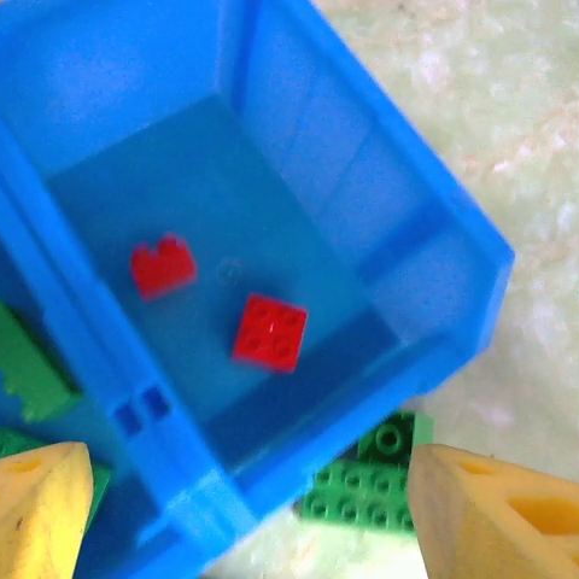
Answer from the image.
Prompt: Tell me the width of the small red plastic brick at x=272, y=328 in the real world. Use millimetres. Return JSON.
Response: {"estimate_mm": 32}

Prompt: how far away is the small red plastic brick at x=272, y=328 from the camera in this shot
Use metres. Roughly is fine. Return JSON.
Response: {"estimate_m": 0.24}

